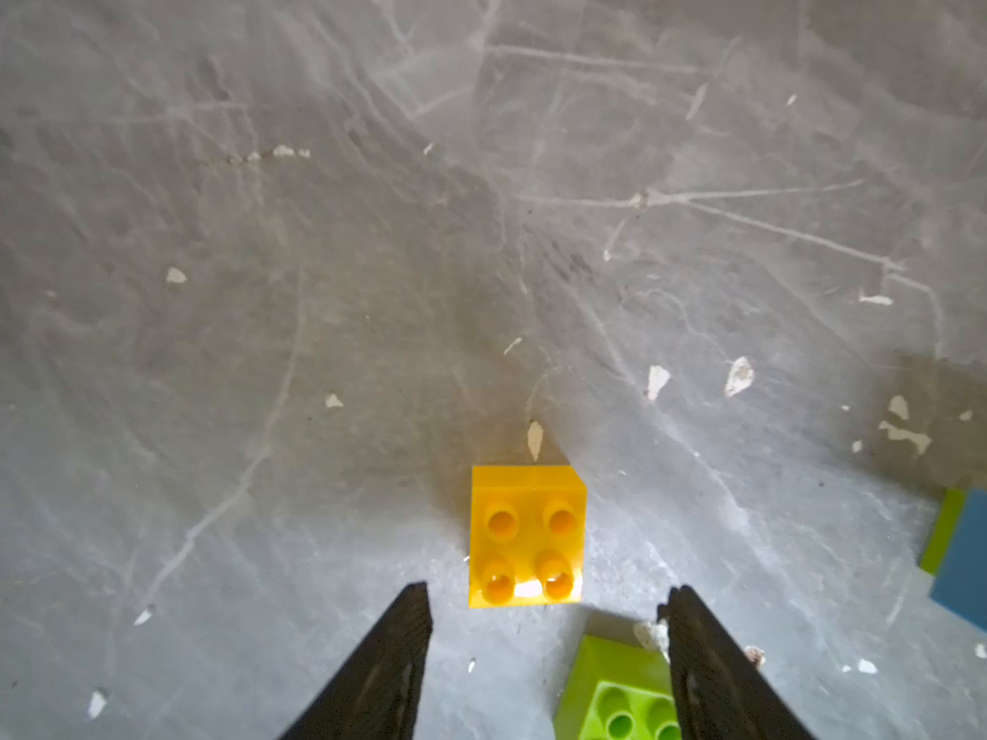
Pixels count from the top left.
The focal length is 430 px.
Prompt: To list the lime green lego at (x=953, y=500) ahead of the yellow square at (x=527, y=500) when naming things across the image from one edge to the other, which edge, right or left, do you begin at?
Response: right

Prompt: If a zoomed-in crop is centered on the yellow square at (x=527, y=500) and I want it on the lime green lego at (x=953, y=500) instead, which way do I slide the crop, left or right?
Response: right

